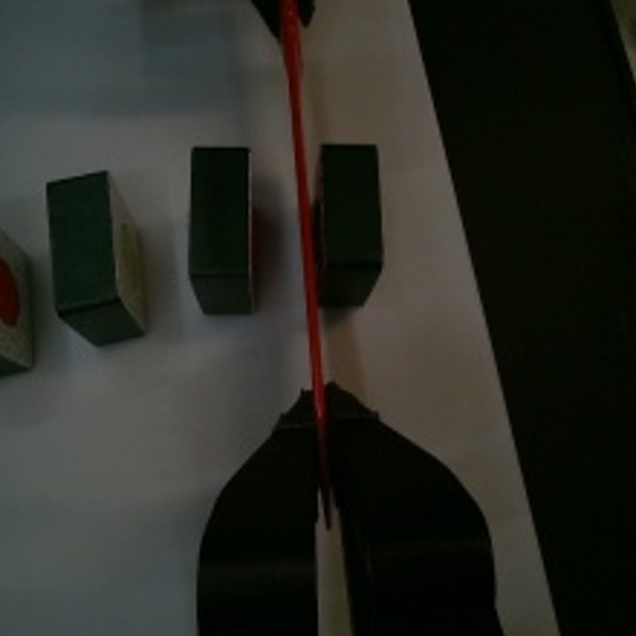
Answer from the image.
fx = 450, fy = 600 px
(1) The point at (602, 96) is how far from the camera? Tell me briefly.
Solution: The point at (602, 96) sits about 21.5 centimeters away.
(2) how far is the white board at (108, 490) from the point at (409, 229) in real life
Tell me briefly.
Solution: I get 14.4 centimeters.
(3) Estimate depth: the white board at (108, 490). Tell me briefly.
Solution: It's about 16.5 centimeters away.
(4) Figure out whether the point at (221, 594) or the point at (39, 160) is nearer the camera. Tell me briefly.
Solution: The point at (221, 594) is closer to the camera.
